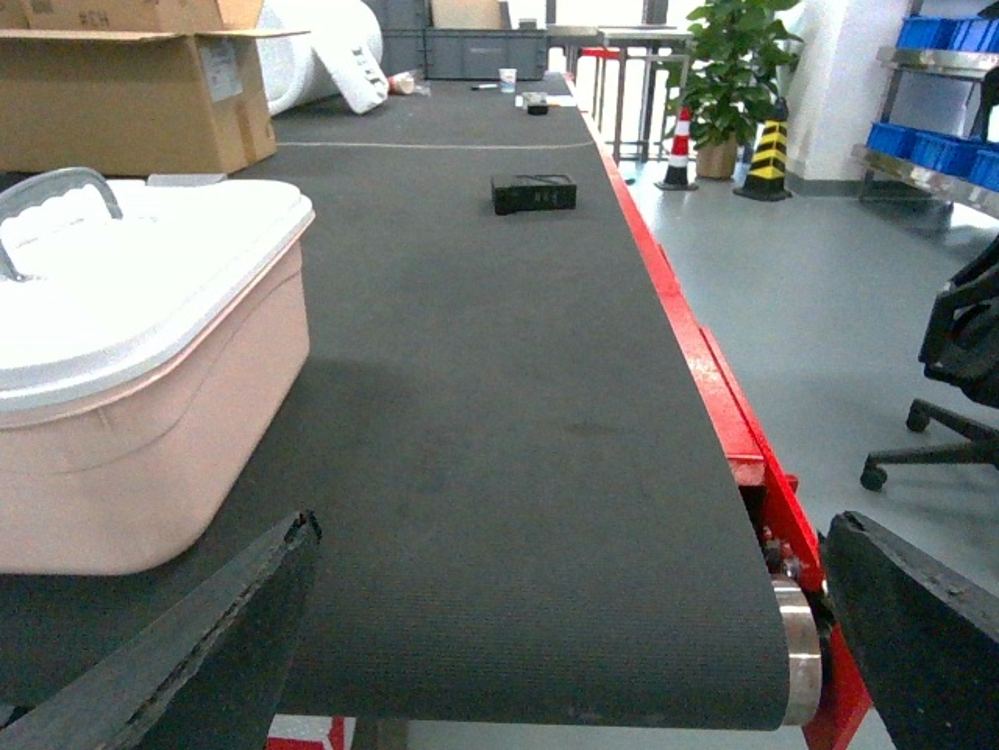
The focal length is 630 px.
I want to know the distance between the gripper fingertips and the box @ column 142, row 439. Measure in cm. 28.6 cm
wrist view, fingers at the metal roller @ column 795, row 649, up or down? Down
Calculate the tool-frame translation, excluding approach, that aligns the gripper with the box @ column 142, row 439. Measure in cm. 19.6 cm left and 10.8 cm down
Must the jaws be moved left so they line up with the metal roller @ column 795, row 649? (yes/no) No
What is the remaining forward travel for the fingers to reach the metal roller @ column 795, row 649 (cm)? 15.2 cm
